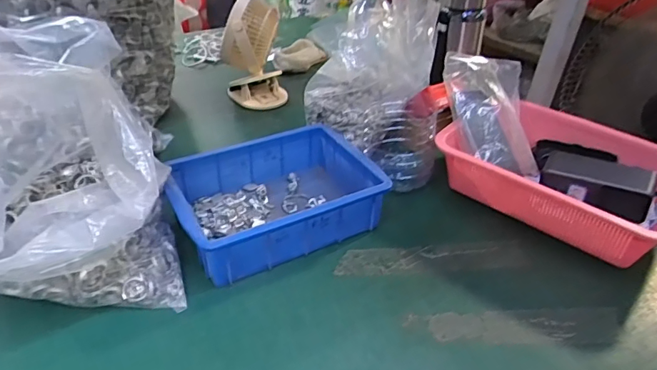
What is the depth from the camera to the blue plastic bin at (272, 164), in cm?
59.8
